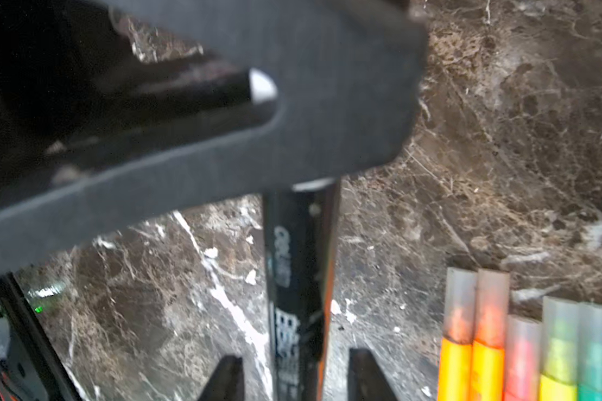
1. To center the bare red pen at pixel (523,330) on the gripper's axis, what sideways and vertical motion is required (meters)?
0.115 m to the right, 0.066 m down
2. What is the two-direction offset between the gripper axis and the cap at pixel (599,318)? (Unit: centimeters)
14.4 cm to the right, 5.1 cm down
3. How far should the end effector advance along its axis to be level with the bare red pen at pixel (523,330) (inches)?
~2.7 in
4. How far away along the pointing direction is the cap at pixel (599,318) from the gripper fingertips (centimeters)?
~6.3 cm
